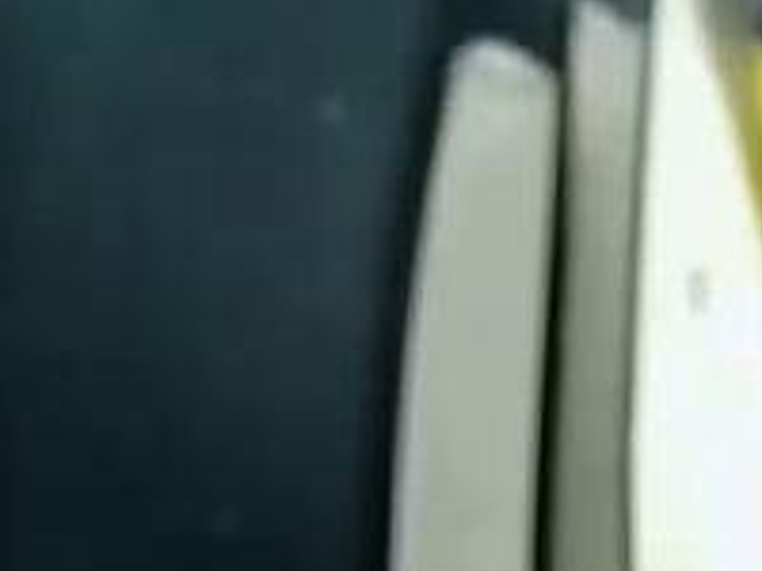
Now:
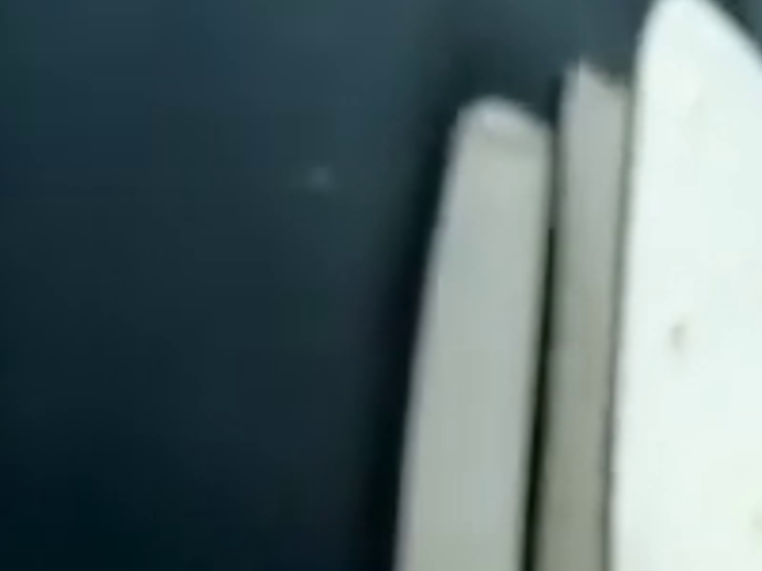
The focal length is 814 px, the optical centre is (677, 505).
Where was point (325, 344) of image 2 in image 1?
[319, 284]
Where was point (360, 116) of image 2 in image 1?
[366, 50]
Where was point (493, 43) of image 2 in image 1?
out of view
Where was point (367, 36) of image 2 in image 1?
out of view
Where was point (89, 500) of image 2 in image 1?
[49, 444]
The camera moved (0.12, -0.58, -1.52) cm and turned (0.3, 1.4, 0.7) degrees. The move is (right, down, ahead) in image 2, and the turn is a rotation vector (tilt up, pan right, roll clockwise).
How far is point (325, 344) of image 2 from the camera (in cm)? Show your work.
Same point in image 1: (319, 284)
Lens distortion: too large to triangulate
Estimated depth ≈ 13.5 cm
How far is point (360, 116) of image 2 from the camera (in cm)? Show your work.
Same point in image 1: (366, 50)
Lens distortion: too large to triangulate
Estimated depth ≈ 14.5 cm
